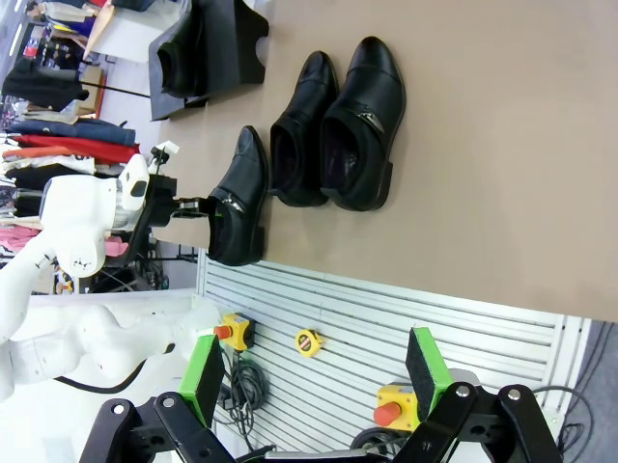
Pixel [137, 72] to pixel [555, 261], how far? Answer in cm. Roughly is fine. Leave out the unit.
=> 494
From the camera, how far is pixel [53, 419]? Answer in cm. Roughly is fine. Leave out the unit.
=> 145
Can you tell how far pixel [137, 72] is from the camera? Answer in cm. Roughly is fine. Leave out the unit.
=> 391
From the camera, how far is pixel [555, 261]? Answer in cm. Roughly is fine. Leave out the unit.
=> 34
